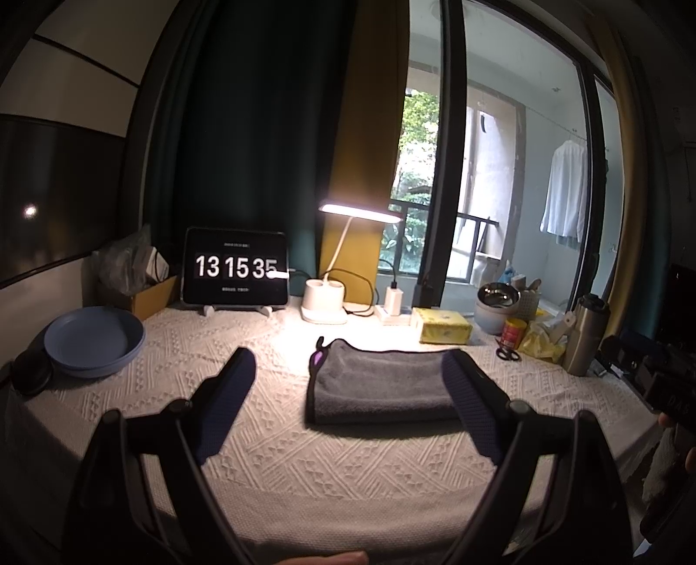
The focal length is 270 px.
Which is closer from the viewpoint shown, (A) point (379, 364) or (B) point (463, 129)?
(A) point (379, 364)

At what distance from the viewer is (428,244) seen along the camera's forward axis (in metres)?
0.81

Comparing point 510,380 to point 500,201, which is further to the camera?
point 500,201

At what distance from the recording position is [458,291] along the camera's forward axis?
2.33 meters

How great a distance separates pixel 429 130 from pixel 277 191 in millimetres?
2409

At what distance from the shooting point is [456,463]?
233mm

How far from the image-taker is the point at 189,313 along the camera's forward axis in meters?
0.50

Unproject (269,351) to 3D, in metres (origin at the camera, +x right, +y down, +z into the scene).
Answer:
(-0.128, 0.120, 0.430)

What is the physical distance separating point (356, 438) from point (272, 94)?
690 mm

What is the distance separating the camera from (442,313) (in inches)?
23.17

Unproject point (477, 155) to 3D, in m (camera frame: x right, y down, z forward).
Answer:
(1.481, -1.407, 2.478)

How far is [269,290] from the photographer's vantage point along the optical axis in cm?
59.4

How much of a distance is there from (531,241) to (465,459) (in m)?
2.60

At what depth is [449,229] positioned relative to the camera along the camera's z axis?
76.0cm

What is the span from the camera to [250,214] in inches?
23.82

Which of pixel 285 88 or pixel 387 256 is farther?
pixel 387 256

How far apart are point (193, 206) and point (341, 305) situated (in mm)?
451

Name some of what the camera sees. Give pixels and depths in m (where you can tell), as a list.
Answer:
- grey towel [382, 385]: 0.372 m
- white textured tablecloth [279, 439]: 0.251 m
- blue plate [94, 341]
